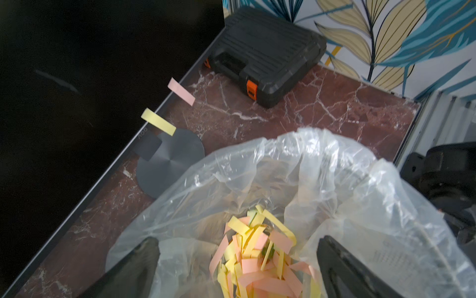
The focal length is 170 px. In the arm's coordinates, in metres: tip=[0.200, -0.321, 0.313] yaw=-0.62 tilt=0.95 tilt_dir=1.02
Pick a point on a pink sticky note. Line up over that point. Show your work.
Pink sticky note: at (176, 87)
Going straight down, the gripper lands at: (251, 241)
Gap right in the image ≈ -0.139 m
Gap up in the image ≈ 0.262 m
Image right, in the arm's axes = (cos(yaw), sin(yaw)) = (cos(-0.62), sin(-0.62)) = (0.814, -0.581)
Image up, in the arm's axes = (-sin(yaw), cos(yaw)) = (0.581, 0.814)
Move = gap right × image right + gap up × image up = -0.139 × (0.814, -0.581) + 0.262 × (0.581, 0.814) = (0.039, 0.294) m
New position = tip + move = (0.200, -0.321) + (0.039, 0.294) = (0.239, -0.027) m
Length of the move = √(0.039² + 0.294²) = 0.297 m
Lined up already (within 0.02 m)? 0.297 ≥ 0.02, so no
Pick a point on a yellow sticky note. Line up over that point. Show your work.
Yellow sticky note: at (149, 116)
Going straight down, the gripper lands at: (251, 241)
Gap right in the image ≈ -0.178 m
Gap up in the image ≈ 0.195 m
Image right, in the arm's axes = (cos(yaw), sin(yaw)) = (cos(-0.62), sin(-0.62)) = (0.814, -0.581)
Image up, in the arm's axes = (-sin(yaw), cos(yaw)) = (0.581, 0.814)
Move = gap right × image right + gap up × image up = -0.178 × (0.814, -0.581) + 0.195 × (0.581, 0.814) = (-0.032, 0.262) m
New position = tip + move = (0.200, -0.321) + (-0.032, 0.262) = (0.168, -0.059) m
Length of the move = √((-0.032)² + 0.262²) = 0.264 m
Lined up already (within 0.02 m)? 0.264 ≥ 0.02, so no
